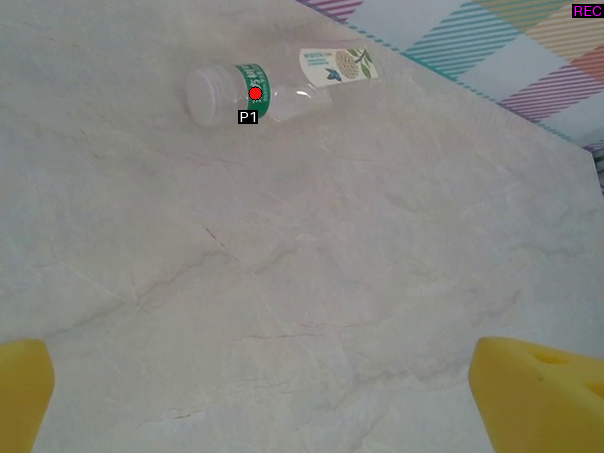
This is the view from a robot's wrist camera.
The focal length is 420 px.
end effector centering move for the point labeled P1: Left by 0.002 m, up by 0.014 m
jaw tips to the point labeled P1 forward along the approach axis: 0.225 m
